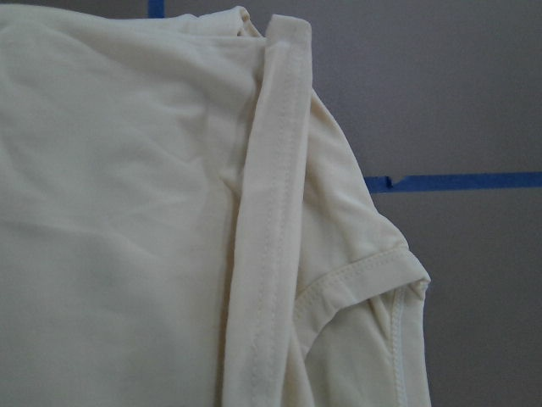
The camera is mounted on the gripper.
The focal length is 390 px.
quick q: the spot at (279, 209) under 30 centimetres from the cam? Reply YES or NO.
YES
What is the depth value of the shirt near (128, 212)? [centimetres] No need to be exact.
Around 18 centimetres.
